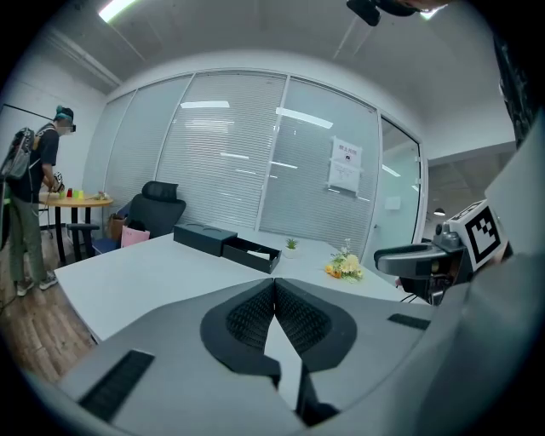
[request] what is distance of the box located at (205, 238) to the camera
Report lengths in centimetres. Round it. Tell me briefly.
[reply] Approximately 45 centimeters.
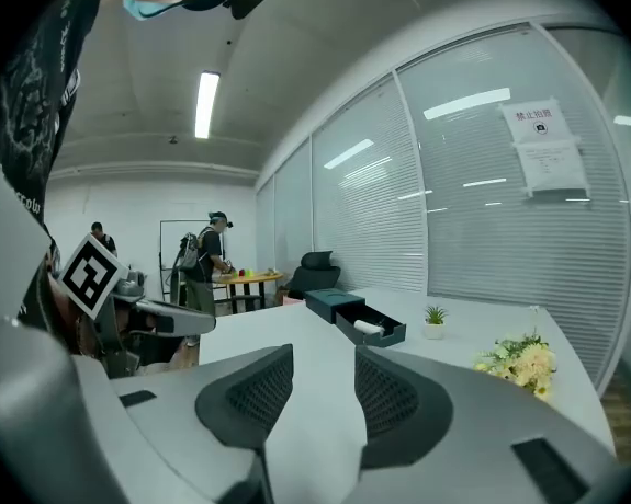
[request] what is distance of the round yellow table located at (231, 279) to the camera
Report lengths in centimetres. Round it. Tell me briefly.
[reply] Approximately 178 centimeters.
